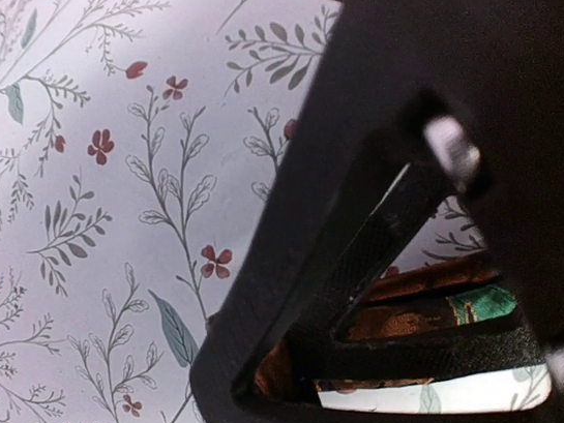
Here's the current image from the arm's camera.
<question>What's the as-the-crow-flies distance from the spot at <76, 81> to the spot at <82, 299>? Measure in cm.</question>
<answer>11.2 centimeters.</answer>
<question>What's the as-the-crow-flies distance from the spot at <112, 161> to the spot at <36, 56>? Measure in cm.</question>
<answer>10.6 centimeters.</answer>
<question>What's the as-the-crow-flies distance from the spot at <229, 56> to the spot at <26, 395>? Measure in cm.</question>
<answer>22.9 centimeters.</answer>
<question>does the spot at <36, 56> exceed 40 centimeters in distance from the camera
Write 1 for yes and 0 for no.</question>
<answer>0</answer>
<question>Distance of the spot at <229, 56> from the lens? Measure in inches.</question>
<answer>5.3 inches.</answer>
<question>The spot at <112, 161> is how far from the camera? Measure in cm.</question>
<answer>14.7 centimeters.</answer>
